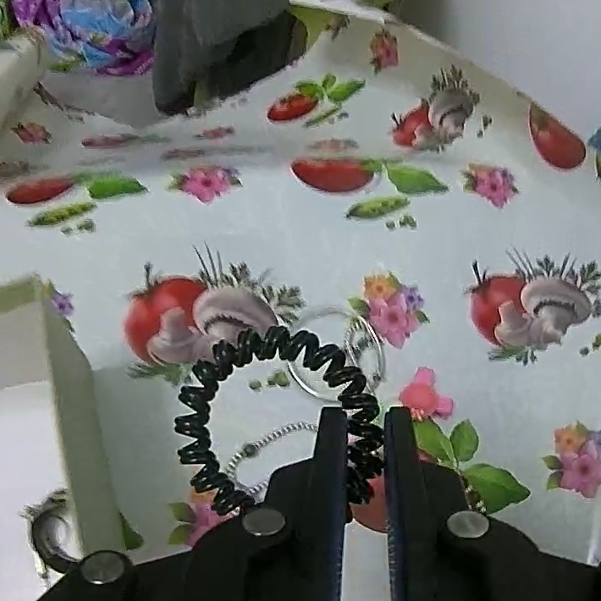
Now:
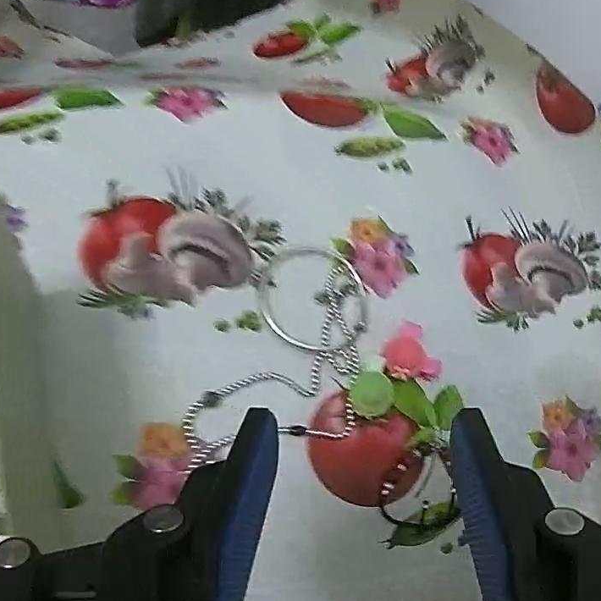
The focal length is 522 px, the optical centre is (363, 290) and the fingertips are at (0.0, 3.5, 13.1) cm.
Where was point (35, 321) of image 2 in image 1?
[91, 394]
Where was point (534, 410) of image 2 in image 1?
[546, 436]
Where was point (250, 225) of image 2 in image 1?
[273, 293]
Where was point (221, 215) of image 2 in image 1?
[247, 287]
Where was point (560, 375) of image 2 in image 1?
[570, 401]
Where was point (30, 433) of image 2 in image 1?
[97, 489]
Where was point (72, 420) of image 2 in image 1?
[130, 476]
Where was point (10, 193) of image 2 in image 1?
[56, 280]
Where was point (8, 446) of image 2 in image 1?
[78, 500]
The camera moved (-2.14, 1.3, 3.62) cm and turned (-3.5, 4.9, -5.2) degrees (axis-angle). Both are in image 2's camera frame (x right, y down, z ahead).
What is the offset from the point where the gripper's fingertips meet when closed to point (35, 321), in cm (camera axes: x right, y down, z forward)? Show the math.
In image 1: (91, 394)
Lens distortion: too large to triangulate
Depth ≈ 22.3 cm
Right of the camera ≈ -16.4 cm
Down from the camera ≈ 1.5 cm
Offset = (right, down, depth) - fingertips = (-16.4, 1.5, 22.3) - (0.0, 3.5, 13.1) = (-16.4, -2.0, 9.2) cm
Would the fingertips close on that exact spot? no
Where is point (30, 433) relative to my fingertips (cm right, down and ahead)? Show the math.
In image 1: (97, 489)
Lens distortion: too large to triangulate
Depth ≈ 17.0 cm
Right of the camera ≈ -13.1 cm
Down from the camera ≈ 5.7 cm
Offset = (right, down, depth) - fingertips = (-13.1, 5.7, 17.0) - (0.0, 3.5, 13.1) = (-13.1, 2.2, 3.9) cm
Would the fingertips close on that exact spot? no
